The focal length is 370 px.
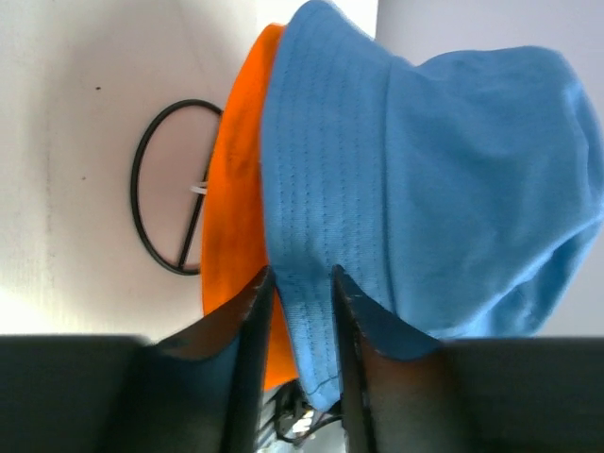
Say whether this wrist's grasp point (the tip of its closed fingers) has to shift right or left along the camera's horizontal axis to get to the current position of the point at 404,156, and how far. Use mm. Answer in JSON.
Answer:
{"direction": "right", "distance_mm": 45}

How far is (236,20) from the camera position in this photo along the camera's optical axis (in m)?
0.323

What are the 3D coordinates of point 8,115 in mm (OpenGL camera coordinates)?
(-140, 54, -173)

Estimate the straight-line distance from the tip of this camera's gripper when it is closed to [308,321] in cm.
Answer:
2.3

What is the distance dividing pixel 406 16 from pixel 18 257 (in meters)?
0.814

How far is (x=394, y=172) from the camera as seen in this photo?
0.158 m

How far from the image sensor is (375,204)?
0.155 m

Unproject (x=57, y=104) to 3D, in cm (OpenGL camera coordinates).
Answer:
(-13.1, 6.6, -19.2)

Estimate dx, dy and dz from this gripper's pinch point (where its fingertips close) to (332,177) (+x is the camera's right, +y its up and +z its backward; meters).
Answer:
(0.013, 0.039, -0.003)

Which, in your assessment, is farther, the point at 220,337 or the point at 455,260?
the point at 455,260

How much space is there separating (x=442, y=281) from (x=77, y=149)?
0.204m

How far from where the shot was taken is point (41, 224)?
0.630 feet

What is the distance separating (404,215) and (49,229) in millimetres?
184

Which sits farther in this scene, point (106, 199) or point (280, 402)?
point (280, 402)

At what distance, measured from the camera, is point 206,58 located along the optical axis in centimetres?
29.4

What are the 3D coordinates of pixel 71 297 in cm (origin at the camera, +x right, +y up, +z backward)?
(-13.6, -4.0, -21.2)

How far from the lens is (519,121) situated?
164 mm

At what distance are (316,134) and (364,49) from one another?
52 millimetres

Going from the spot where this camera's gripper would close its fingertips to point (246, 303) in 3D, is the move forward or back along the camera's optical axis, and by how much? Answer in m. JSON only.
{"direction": "back", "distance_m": 0.048}

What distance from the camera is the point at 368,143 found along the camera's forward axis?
0.157 metres

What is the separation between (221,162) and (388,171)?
0.232 feet

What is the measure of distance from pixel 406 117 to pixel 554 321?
0.727 metres

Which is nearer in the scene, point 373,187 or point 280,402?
point 373,187

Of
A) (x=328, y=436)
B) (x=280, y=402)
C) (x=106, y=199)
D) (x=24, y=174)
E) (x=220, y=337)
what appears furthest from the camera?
(x=328, y=436)

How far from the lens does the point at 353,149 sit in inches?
6.10

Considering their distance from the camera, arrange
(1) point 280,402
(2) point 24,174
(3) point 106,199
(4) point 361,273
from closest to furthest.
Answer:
(4) point 361,273, (2) point 24,174, (3) point 106,199, (1) point 280,402

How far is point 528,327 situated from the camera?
0.203 meters
